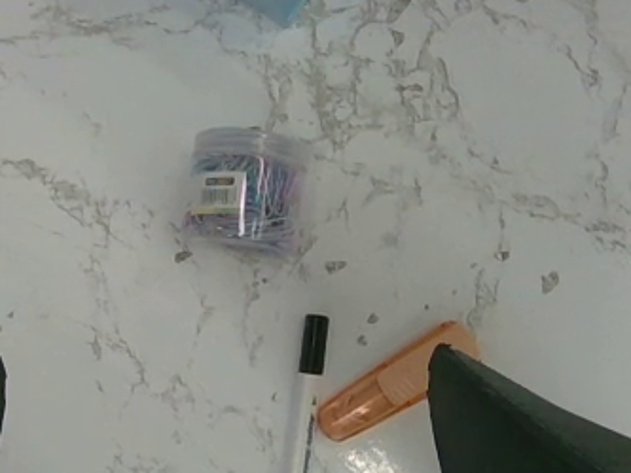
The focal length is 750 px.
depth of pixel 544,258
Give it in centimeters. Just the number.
37.5
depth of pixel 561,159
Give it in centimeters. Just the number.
38.2
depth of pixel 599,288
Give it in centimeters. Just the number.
36.8
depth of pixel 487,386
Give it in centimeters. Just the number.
12.1
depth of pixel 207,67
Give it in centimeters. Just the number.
42.9
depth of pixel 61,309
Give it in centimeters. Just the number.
41.9
